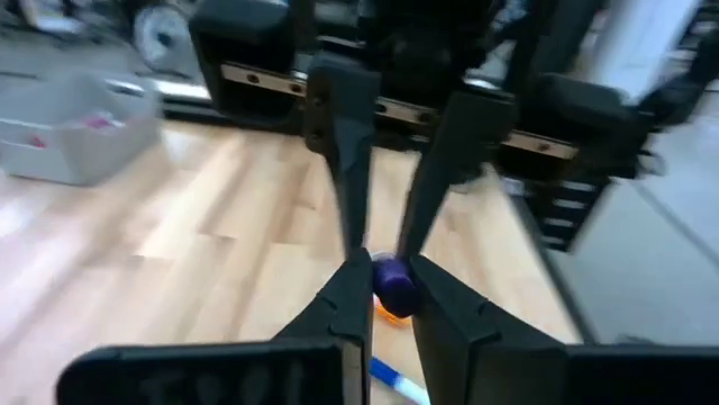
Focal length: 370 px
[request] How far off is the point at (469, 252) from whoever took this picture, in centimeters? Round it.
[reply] The depth is 44cm.
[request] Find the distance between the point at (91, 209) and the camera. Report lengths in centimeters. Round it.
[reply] 42cm.
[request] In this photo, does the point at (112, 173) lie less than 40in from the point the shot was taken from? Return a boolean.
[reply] True
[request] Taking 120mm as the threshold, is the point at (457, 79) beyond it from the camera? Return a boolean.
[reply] True
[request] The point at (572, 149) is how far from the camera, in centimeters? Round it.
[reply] Its depth is about 17cm.
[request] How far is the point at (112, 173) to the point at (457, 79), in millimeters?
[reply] Straight line: 499mm.
